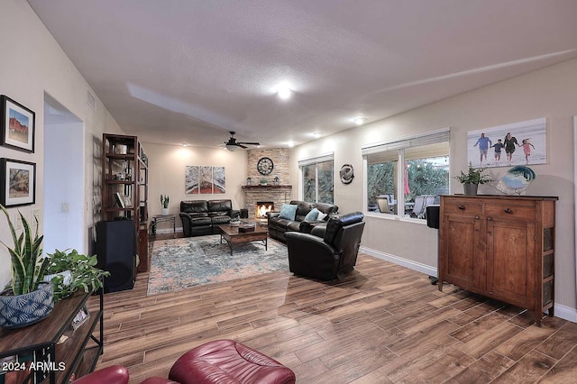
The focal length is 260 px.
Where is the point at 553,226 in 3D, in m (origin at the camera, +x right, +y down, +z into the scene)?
(2.78, 0.36, 2.68)

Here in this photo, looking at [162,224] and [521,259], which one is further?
[162,224]

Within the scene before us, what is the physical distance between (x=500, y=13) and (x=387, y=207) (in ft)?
11.2

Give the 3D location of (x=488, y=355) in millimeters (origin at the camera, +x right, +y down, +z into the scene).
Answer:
(1615, 1323, 2062)

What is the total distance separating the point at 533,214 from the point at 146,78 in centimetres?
444

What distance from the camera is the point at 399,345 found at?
7.15 feet

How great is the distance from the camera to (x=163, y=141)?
276 inches

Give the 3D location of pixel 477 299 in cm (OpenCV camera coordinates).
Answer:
(226, 129, 306)

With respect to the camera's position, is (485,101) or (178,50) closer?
(178,50)

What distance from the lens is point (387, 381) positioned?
5.86ft

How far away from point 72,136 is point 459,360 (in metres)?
4.41

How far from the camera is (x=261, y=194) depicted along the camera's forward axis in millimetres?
8336

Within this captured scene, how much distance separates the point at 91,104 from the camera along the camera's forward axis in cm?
328

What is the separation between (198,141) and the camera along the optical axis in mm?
7121

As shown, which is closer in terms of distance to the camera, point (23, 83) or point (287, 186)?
point (23, 83)

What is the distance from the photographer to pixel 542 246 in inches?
97.5

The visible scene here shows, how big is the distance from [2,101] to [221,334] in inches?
90.8

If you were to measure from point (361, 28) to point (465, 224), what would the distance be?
2530mm

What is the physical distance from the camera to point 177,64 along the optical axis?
270cm

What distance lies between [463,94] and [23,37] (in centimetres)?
462

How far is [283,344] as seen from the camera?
2.19 meters

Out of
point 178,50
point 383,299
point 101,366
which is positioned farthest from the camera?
point 383,299

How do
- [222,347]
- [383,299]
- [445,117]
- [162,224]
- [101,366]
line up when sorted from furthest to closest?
[162,224], [445,117], [383,299], [101,366], [222,347]
